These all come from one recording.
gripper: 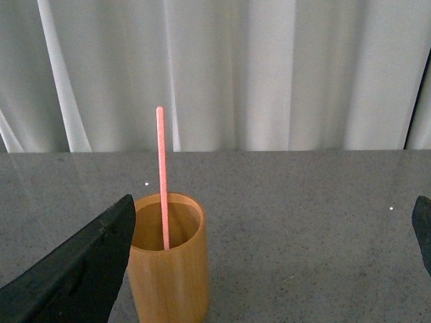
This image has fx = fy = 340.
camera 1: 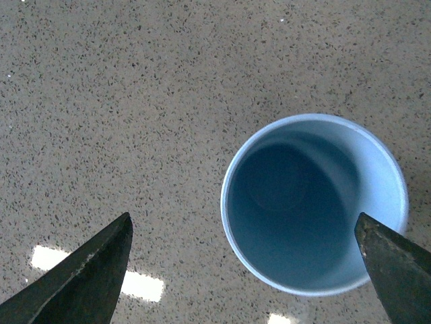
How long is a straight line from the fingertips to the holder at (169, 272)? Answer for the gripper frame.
My estimate: 9.1 in.

